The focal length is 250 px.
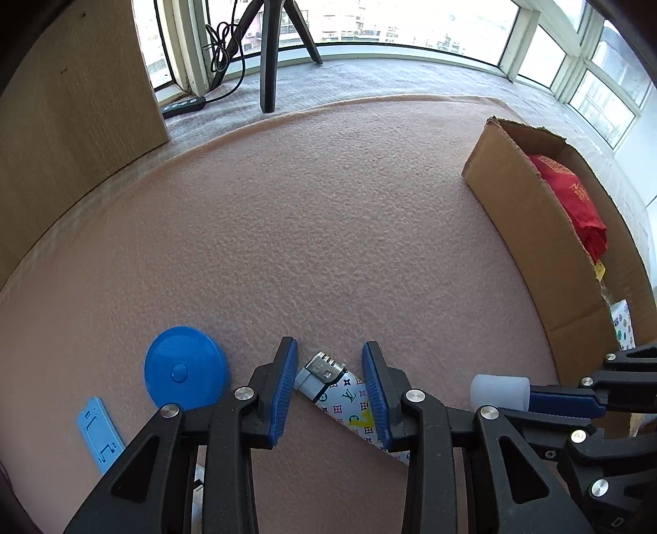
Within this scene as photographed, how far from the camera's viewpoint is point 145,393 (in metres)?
0.11

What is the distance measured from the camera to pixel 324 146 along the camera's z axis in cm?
19.4

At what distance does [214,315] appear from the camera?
0.431 feet

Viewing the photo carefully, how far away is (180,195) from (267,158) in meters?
0.08

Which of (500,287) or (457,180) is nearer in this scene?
(500,287)

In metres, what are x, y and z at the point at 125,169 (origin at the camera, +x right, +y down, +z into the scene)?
(-0.222, -0.120, 0.187)

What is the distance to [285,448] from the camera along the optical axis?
0.10 metres

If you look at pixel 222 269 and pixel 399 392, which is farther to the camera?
pixel 222 269

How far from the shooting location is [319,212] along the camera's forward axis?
163 millimetres

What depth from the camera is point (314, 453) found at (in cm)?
10.5

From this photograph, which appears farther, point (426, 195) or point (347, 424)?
point (426, 195)

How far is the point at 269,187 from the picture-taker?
17.1 cm

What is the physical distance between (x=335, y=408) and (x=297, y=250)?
3.60 inches

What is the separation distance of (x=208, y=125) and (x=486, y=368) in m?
0.33

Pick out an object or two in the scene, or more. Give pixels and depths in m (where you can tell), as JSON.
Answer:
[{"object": "patterned white lighter", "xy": [329, 376], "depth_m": 0.112}, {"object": "pink mat", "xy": [329, 230], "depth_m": 0.157}, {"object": "cap", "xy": [499, 392], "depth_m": 0.089}, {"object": "blue disc", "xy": [185, 374], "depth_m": 0.104}, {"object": "wooden board", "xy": [74, 103]}]

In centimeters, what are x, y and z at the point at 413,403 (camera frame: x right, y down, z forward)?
(2.8, 4.1, 7.4)

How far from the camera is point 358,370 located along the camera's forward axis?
4.87 inches

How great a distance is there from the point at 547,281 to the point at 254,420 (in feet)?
0.61
